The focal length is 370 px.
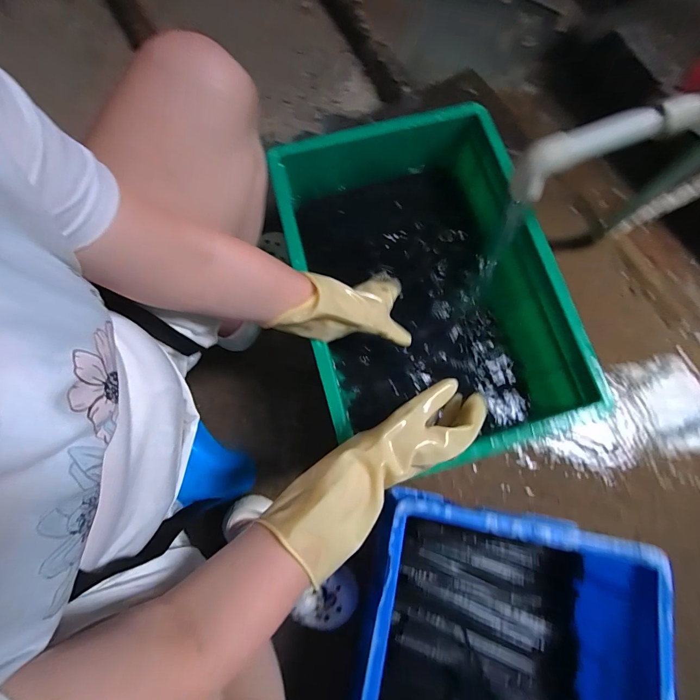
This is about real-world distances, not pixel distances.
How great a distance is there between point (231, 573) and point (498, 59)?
136.4cm

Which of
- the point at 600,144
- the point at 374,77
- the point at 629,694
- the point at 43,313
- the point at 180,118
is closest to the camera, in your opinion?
the point at 43,313

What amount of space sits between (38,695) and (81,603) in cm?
12.9

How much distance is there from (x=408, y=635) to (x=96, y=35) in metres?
1.63

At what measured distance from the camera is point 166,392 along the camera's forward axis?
0.35 meters

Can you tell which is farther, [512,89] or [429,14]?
[429,14]

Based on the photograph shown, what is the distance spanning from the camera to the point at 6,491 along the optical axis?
0.18m

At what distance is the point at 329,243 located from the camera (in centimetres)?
64.5

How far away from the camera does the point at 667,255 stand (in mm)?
840

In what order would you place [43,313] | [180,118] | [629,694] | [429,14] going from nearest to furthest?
1. [43,313]
2. [180,118]
3. [629,694]
4. [429,14]

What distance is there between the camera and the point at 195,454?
522mm

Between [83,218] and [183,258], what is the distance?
11.0cm

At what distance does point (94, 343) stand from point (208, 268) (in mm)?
144

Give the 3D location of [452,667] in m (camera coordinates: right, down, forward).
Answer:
(0.151, 0.465, 0.541)

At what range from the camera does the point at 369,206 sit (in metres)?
0.67

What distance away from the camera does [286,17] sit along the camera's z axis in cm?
104.0

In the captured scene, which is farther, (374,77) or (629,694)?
(374,77)

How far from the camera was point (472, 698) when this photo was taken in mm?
532

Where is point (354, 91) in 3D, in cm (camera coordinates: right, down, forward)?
(1.1, -68.1, 97.5)

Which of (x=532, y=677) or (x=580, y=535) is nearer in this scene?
(x=580, y=535)

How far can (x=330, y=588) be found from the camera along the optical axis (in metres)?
0.57

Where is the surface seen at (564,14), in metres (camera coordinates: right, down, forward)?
(0.591, -0.925, 1.021)

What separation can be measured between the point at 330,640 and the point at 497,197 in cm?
76.6
